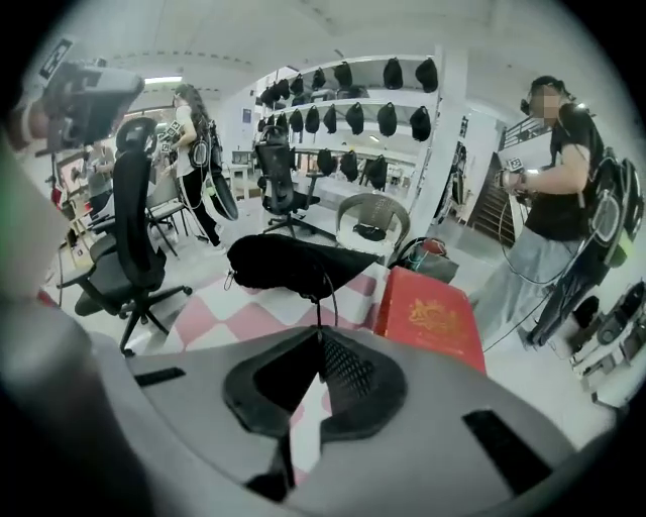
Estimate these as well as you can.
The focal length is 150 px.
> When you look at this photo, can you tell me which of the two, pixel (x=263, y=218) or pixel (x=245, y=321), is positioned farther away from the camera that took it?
pixel (x=263, y=218)
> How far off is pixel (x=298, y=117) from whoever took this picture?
1.25 meters
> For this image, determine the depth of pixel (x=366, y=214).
1.21 meters
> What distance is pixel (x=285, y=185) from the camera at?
1.35 meters
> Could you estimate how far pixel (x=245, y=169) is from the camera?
1.88 meters
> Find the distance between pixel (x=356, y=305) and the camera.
0.27 meters
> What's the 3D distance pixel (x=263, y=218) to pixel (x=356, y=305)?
2.26 meters
